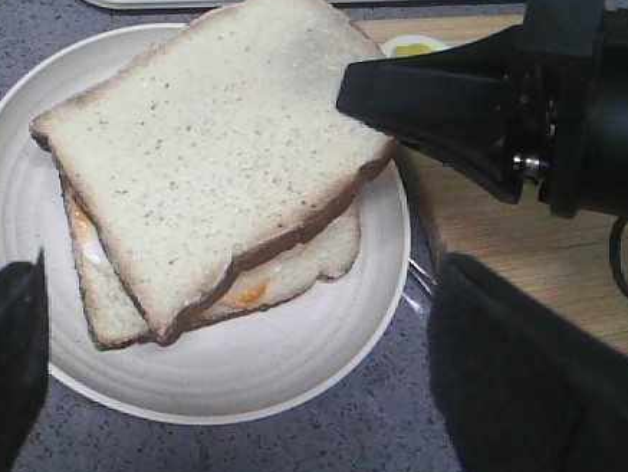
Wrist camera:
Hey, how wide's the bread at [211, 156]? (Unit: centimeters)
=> approx. 11.7 centimeters
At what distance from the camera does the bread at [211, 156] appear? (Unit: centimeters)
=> approx. 29.0 centimeters
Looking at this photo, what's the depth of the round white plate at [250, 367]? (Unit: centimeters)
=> approx. 29.4 centimeters
